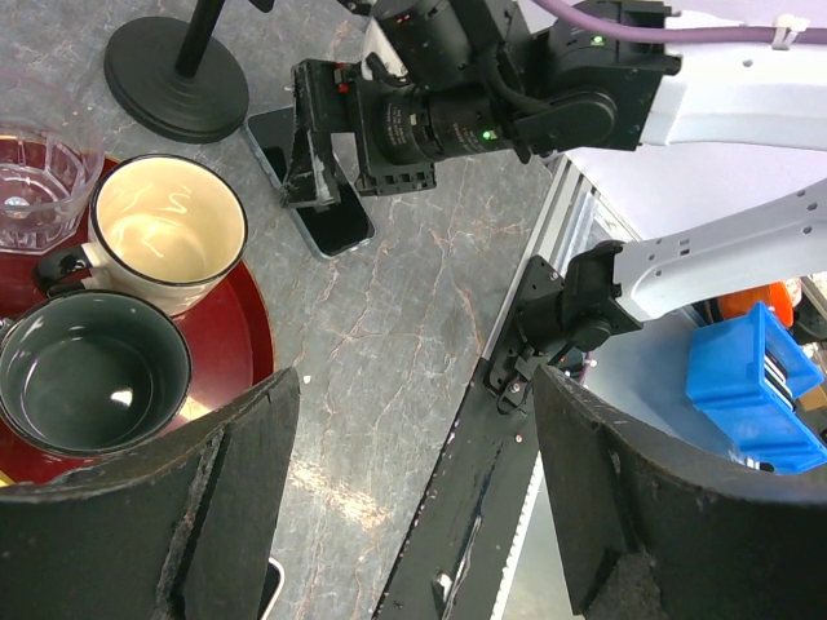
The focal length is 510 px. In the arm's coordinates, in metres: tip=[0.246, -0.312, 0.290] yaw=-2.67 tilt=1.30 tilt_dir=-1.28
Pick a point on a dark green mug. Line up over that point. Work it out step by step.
Dark green mug: pixel (96, 364)
Where the gripper would land: (211, 453)
Gap right in the picture ≈ -0.084 m
Gap up in the picture ≈ 0.049 m
Picture right, in the arm's axes = (cos(yaw), sin(yaw)) = (cos(-2.67), sin(-2.67)) = (-0.891, -0.454)
Picture up, in the arm's axes = (-sin(yaw), cos(yaw)) = (0.454, -0.891)
Move = gap right × picture right + gap up × picture up = -0.084 × (-0.891, -0.454) + 0.049 × (0.454, -0.891) = (0.097, -0.006) m
Target = tip + move = (0.246, -0.312) + (0.097, -0.006) = (0.343, -0.318) m
Distance to move = √(0.097² + (-0.006)²) = 0.097 m
Lined up before moving (within 0.02 m)? 0.097 ≥ 0.02, so no
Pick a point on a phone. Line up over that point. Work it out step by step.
Phone: pixel (334, 229)
Where the gripper would land: (211, 453)
Gap right in the picture ≈ 0.080 m
Gap up in the picture ≈ 0.207 m
Picture right, in the arm's axes = (cos(yaw), sin(yaw)) = (cos(-2.67), sin(-2.67)) = (-0.891, -0.454)
Picture up, in the arm's axes = (-sin(yaw), cos(yaw)) = (0.454, -0.891)
Move = gap right × picture right + gap up × picture up = 0.080 × (-0.891, -0.454) + 0.207 × (0.454, -0.891) = (0.023, -0.221) m
Target = tip + move = (0.246, -0.312) + (0.023, -0.221) = (0.269, -0.533) m
Distance to move = √(0.023² + (-0.221)²) = 0.222 m
Lined up before moving (within 0.02 m)? 0.222 ≥ 0.02, so no
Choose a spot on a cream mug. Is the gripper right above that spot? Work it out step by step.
Cream mug: pixel (168, 222)
Where the gripper would land: (211, 453)
Gap right in the picture ≈ -0.060 m
Gap up in the picture ≈ 0.156 m
Picture right, in the arm's axes = (cos(yaw), sin(yaw)) = (cos(-2.67), sin(-2.67)) = (-0.891, -0.454)
Picture up, in the arm's axes = (-sin(yaw), cos(yaw)) = (0.454, -0.891)
Move = gap right × picture right + gap up × picture up = -0.060 × (-0.891, -0.454) + 0.156 × (0.454, -0.891) = (0.124, -0.112) m
Target = tip + move = (0.246, -0.312) + (0.124, -0.112) = (0.370, -0.424) m
Distance to move = √(0.124² + (-0.112)²) = 0.167 m
Lined up (within 0.02 m)? 0.167 ≥ 0.02, so no
